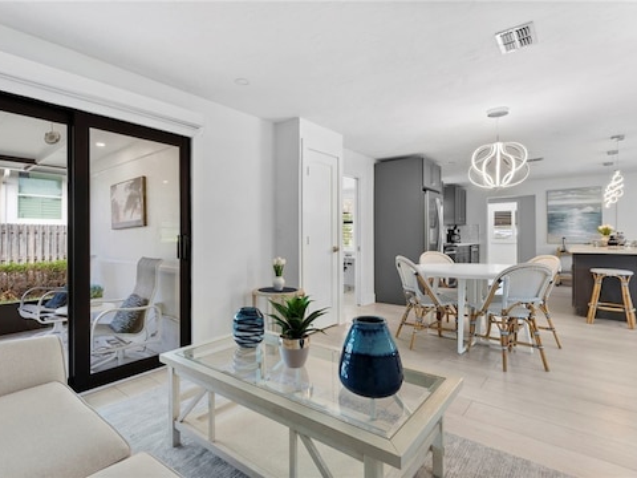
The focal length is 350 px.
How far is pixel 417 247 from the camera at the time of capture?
19.0 feet

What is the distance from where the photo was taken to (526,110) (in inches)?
151

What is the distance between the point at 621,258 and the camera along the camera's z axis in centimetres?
511

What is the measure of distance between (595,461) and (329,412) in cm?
146

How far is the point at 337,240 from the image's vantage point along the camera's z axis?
177 inches

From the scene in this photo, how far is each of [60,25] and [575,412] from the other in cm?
389

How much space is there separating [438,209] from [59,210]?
5.75 m

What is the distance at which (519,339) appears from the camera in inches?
157

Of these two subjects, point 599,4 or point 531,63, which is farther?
point 531,63

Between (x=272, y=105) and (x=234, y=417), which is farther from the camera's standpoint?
(x=272, y=105)

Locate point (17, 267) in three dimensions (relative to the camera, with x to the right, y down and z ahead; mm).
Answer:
(-2030, 193, 2144)

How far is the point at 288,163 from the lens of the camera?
384 centimetres

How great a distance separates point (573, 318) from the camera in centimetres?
504

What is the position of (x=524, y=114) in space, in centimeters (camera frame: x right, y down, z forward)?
(213, -130, 395)

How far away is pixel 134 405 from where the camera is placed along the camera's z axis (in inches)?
84.1

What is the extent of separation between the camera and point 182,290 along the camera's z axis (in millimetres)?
3001

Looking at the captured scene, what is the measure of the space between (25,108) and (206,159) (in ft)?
4.52

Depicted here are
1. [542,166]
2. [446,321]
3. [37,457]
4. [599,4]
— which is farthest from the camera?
[542,166]

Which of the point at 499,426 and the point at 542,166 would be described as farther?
the point at 542,166

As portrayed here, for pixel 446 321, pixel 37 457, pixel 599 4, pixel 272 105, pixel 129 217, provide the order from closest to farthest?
pixel 37 457
pixel 599 4
pixel 129 217
pixel 272 105
pixel 446 321

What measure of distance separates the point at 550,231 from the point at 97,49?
9051mm

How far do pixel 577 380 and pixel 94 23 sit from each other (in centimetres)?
407

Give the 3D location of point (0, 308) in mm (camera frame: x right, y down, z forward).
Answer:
(-2123, 466, 2107)
